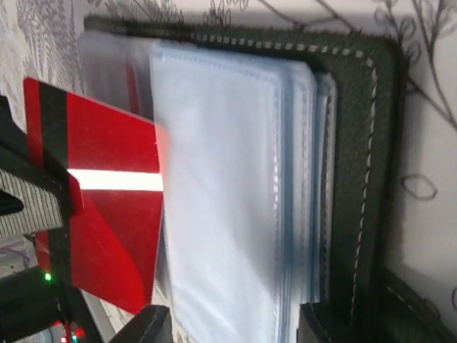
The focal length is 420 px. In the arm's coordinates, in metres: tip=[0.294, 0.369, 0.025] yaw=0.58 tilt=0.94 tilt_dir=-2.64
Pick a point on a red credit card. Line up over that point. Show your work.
Red credit card: pixel (91, 140)
Going straight down, the gripper lands at: (269, 311)
Offset right in the picture ~ -0.070 m
Offset up in the picture ~ 0.029 m
Picture right, in the arm's axes = (cos(yaw), sin(yaw)) = (cos(0.58), sin(0.58)) = (0.836, 0.548)
Picture up, in the arm's axes = (-sin(yaw), cos(yaw)) = (-0.548, 0.836)
Move = offset right * picture right + offset up * picture up = -0.070 * (0.836, 0.548) + 0.029 * (-0.548, 0.836) = (-0.074, -0.014) m
New position = tip + move = (0.294, 0.369) + (-0.074, -0.014) = (0.220, 0.355) m
Length of the move = sqrt((-0.074)**2 + (-0.014)**2) = 0.075 m
Already lined up (within 0.02 m)? 0.075 >= 0.02, so no
